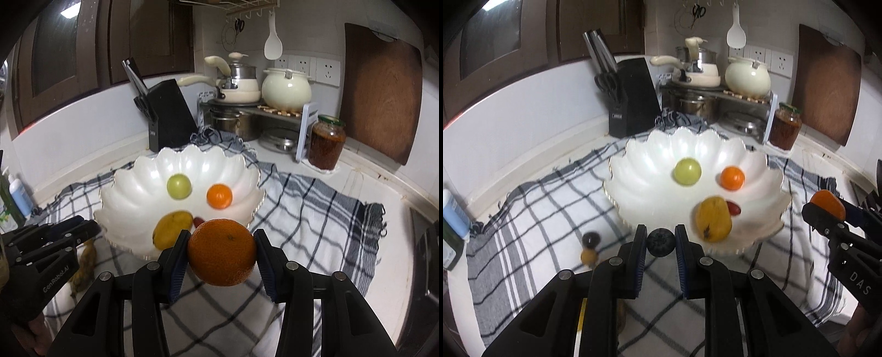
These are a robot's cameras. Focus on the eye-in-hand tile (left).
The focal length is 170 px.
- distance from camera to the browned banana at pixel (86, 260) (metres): 0.18
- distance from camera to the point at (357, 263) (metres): 0.18
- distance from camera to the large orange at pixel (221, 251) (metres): 0.09
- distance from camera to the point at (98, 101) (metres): 0.37
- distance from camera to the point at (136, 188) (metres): 0.32
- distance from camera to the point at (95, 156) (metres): 0.44
